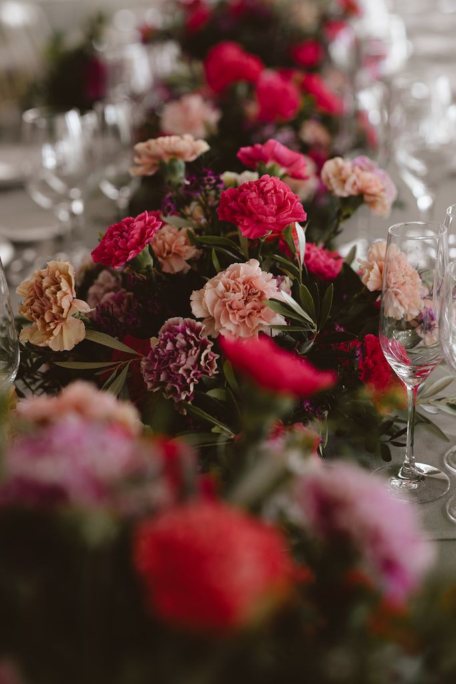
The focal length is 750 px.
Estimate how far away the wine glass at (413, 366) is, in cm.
77.8
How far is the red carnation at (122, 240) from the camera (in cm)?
82.4
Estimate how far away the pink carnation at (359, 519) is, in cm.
38.8
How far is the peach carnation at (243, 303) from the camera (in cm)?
79.7
